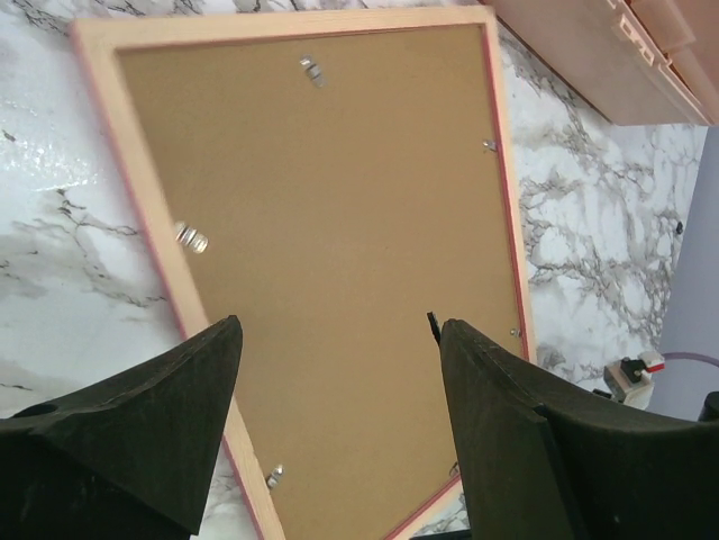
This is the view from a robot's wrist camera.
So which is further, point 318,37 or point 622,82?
point 622,82

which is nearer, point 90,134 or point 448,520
point 90,134

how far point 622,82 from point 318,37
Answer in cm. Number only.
33

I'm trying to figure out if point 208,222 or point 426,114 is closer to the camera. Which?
point 208,222

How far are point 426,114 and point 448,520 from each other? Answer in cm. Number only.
41

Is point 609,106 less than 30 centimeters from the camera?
no

